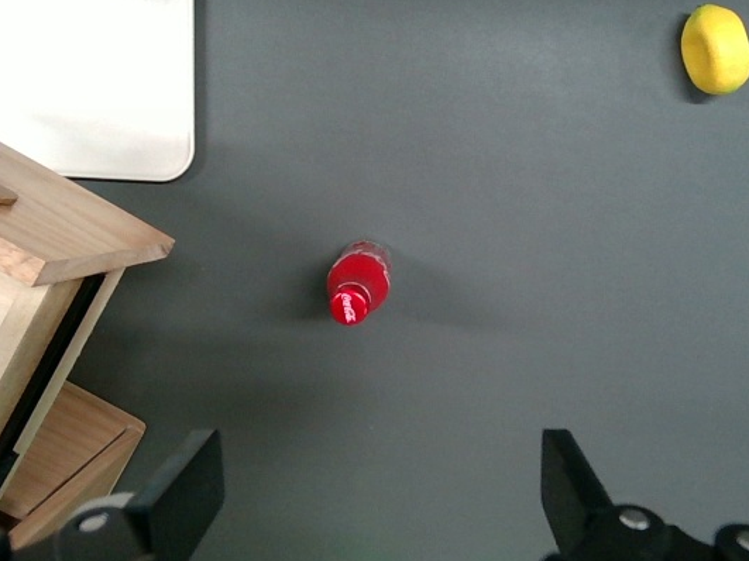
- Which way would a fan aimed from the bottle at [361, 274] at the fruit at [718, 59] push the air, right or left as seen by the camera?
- Right.
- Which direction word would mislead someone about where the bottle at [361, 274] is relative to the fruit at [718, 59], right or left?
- Right.
